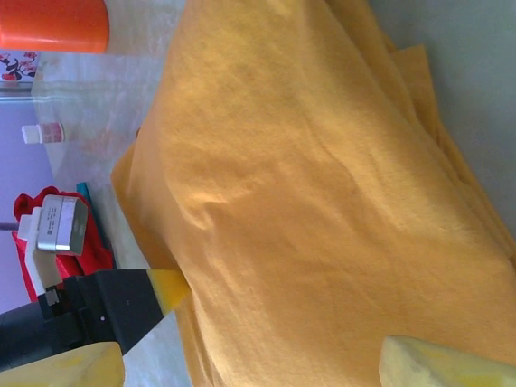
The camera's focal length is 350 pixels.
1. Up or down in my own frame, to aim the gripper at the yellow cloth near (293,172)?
In gripper coordinates, pointing straight at the yellow cloth near (293,172) requires the gripper to move up.
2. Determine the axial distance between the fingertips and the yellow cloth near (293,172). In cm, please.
In the pointing direction, the distance still to close between the jaws and the yellow cloth near (293,172) is 7.3 centimetres.
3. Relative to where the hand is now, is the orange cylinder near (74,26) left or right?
Aligning the TCP with the orange cylinder near (74,26) requires a shift to the left.
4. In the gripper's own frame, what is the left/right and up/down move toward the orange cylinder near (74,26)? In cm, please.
In the tool frame, pointing the fingers straight at the orange cylinder near (74,26) calls for a shift of 15.1 centimetres left and 9.6 centimetres up.
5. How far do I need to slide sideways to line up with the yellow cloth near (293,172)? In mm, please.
Taken left-right from the claw, the yellow cloth near (293,172) is located 19 millimetres right.
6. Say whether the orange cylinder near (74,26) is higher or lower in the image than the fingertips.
The orange cylinder near (74,26) is higher in the image.
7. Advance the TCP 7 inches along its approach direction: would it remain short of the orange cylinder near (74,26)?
yes
